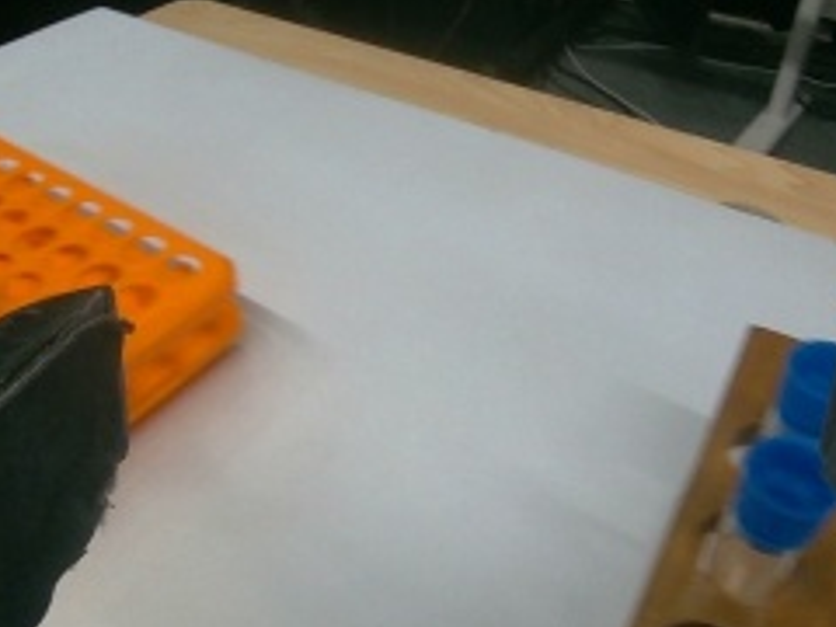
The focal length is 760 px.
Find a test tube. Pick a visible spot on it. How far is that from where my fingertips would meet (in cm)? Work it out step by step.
Where the fingertips would meet: pixel (455, 322), depth ≈ 11.2 cm
Test tube: pixel (785, 503), depth ≈ 13.1 cm
Forward = object depth - fingertip depth = 13.1 - 11.2 = 1.9 cm
Right of the fingertips ≈ 5.9 cm
Down from the fingertips ≈ 3.3 cm
Total distance = sqrt(forward^2 + right^2 + down^2) = sqrt(1.9^2 + 5.9^2 + 3.3^2) = 7.0 cm
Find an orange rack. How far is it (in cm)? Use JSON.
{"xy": [29, 235], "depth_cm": 32.9}
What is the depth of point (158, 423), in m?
0.30
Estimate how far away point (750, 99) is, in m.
1.76
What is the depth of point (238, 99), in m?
0.52
